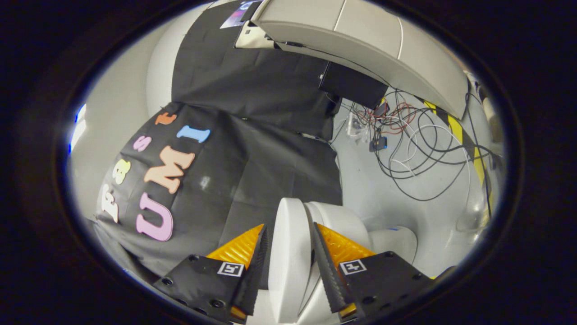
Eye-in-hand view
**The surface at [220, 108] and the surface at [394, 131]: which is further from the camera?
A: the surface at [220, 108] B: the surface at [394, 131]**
A

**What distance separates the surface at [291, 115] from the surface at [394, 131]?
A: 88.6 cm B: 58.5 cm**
A

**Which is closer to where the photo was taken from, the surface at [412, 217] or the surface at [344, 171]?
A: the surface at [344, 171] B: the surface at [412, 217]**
B

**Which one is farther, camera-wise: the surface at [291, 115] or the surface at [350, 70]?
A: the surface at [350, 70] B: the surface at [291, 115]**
B

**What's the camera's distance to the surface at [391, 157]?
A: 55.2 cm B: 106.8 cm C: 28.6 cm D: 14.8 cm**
A

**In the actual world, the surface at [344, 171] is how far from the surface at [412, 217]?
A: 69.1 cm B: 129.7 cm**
A

